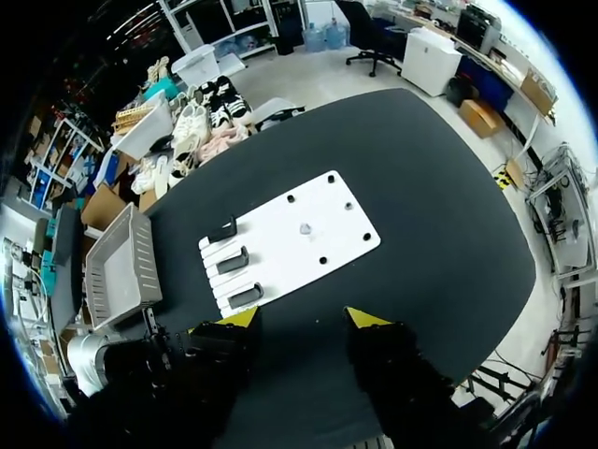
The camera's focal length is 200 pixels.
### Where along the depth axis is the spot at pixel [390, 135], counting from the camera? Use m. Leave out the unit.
0.367

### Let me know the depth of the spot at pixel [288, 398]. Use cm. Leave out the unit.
25.8

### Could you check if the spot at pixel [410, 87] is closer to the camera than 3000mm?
yes

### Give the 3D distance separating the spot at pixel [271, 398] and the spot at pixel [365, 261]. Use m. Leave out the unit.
0.301

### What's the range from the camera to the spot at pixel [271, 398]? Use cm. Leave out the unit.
26.1

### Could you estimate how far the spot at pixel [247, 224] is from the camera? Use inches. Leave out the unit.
13.6

